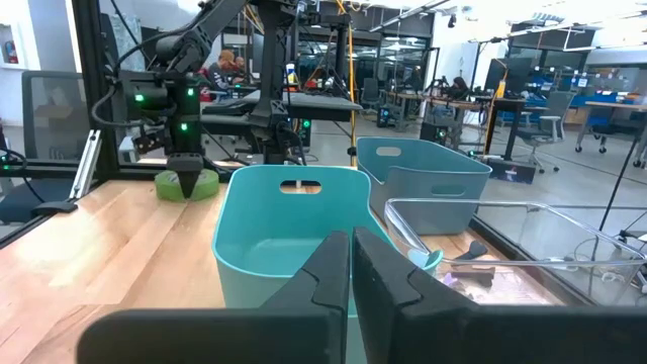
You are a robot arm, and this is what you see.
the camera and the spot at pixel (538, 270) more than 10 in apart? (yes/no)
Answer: Yes.
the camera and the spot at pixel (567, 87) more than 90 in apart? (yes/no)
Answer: Yes.
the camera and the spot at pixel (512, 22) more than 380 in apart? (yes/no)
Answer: No.
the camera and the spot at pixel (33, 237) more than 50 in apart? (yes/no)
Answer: No.
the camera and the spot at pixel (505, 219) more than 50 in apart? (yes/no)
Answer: No.
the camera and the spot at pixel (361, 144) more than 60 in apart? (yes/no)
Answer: No.
